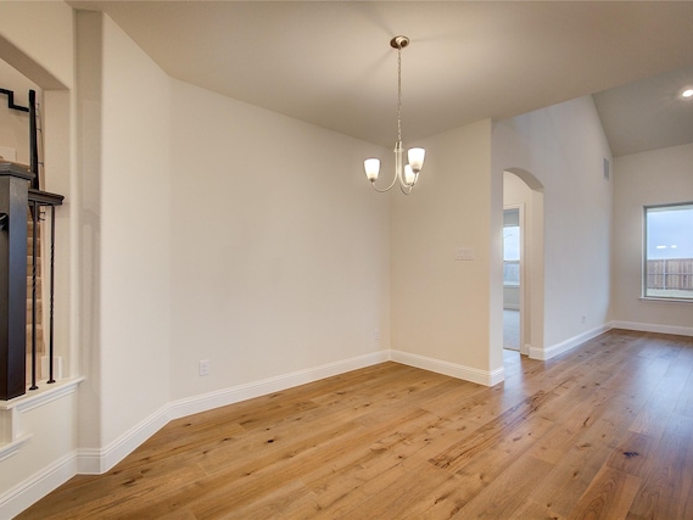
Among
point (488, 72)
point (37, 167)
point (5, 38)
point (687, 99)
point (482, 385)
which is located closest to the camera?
point (5, 38)

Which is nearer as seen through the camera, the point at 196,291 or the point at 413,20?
the point at 413,20

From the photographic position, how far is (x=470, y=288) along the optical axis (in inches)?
137

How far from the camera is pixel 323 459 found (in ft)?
6.87

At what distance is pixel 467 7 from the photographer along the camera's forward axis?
189cm

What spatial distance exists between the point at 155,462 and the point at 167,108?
246cm

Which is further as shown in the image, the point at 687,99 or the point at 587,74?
the point at 687,99

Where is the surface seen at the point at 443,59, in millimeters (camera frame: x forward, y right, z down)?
(2361, 682, -1410)

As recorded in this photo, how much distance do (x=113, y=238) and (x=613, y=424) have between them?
12.4ft

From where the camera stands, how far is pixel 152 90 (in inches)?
94.2

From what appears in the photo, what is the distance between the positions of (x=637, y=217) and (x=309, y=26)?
6.99 metres

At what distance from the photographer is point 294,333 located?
3.32m

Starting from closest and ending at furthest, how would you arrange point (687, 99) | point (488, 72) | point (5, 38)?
point (5, 38), point (488, 72), point (687, 99)

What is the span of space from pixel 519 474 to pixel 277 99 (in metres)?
3.25

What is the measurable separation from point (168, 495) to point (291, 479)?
64cm

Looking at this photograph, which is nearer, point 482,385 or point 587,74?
point 587,74

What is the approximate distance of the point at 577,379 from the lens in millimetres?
3580

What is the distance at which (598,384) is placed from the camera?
344 centimetres

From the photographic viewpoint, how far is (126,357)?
2139 millimetres

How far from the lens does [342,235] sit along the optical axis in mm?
3742

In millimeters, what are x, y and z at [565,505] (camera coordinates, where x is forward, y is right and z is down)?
(1696, 1103, 1238)

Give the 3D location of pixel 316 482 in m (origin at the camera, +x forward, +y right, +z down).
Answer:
(1.87, -0.17, 1.24)

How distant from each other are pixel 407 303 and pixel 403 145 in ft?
6.37
